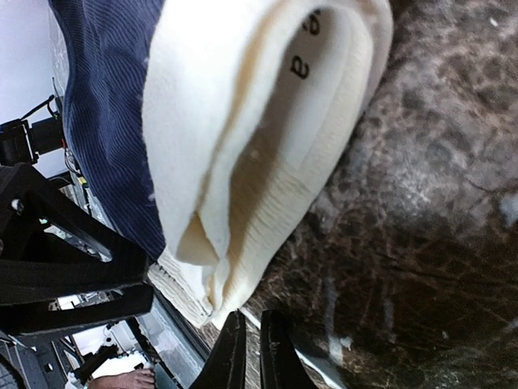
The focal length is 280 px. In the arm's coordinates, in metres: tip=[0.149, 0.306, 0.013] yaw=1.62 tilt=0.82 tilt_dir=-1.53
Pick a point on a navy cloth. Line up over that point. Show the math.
Navy cloth: at (107, 34)
Where the gripper would land: (265, 325)
Gap right in the picture: about -0.087 m
Gap up in the picture: about 0.110 m
Picture right, in the arm's axes = (cos(yaw), sin(yaw)) = (cos(1.62), sin(1.62)) = (-0.049, 0.999)
Picture up, in the arm's axes = (-sin(yaw), cos(yaw)) = (-0.999, -0.049)
Move = gap right * picture right + gap up * picture up = -0.087 * (-0.049, 0.999) + 0.110 * (-0.999, -0.049) = (-0.106, -0.092) m
Goal = tip + move = (0.149, 0.306) + (-0.106, -0.092) = (0.043, 0.214) m
Distance to move = sqrt((-0.106)^2 + (-0.092)^2) = 0.140 m
Lined up before moving (within 0.02 m)? 0.140 >= 0.02, so no
